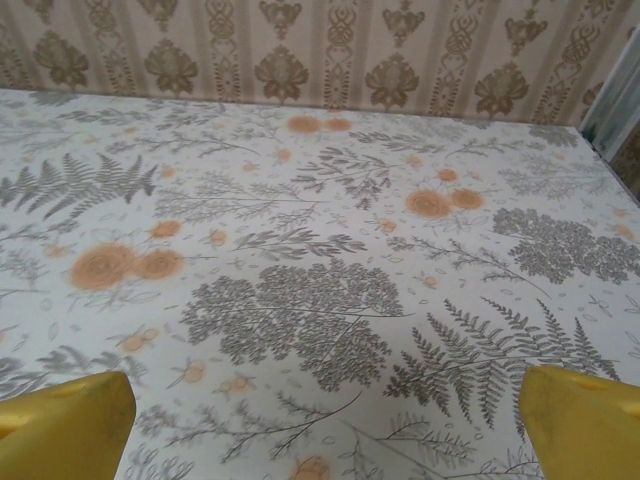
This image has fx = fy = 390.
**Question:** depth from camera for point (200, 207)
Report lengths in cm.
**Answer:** It's roughly 35 centimeters from the lens.

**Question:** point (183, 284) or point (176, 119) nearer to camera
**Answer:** Point (183, 284) is closer to the camera.

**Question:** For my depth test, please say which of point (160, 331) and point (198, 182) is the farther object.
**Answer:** Looks like point (198, 182).

